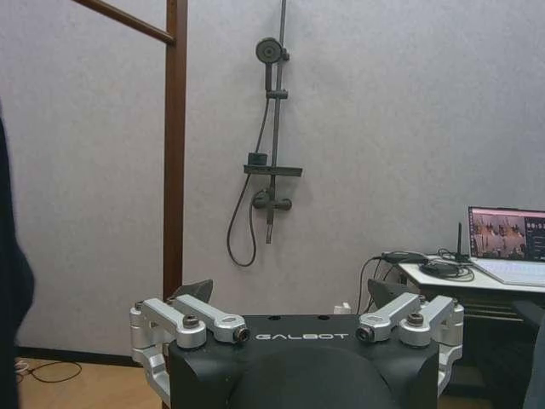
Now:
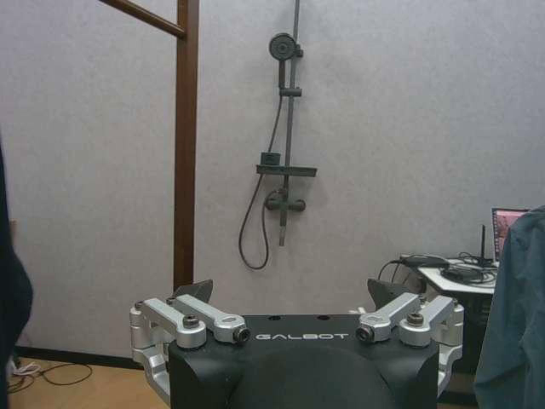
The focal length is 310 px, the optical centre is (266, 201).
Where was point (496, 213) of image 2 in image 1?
[472, 211]
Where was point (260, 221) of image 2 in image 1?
[247, 220]
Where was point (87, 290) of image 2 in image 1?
[76, 289]
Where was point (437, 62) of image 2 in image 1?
[417, 67]
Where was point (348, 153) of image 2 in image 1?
[333, 154]
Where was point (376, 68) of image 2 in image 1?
[359, 72]
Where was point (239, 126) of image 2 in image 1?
[227, 127]
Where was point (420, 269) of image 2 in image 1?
[400, 265]
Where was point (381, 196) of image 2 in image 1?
[364, 195]
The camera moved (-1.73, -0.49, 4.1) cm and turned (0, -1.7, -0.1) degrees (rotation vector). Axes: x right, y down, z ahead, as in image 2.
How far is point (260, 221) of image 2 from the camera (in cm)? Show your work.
Same point in image 1: (247, 220)
Lens distortion: small
Without the rotation = (247, 220) rotated by (0, 1.7, 0.1) degrees = (256, 220)
Disparity in x = 256 - 260 = -4 px, too small to triangulate
Estimated depth ≈ 147.5 cm
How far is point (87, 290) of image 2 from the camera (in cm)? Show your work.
Same point in image 1: (76, 289)
Lens distortion: small
Without the rotation = (76, 289) rotated by (0, 1.7, 0.1) degrees = (88, 287)
Disparity in y = 287 - 290 = -3 px, too small to triangulate
Estimated depth ≈ 156.0 cm
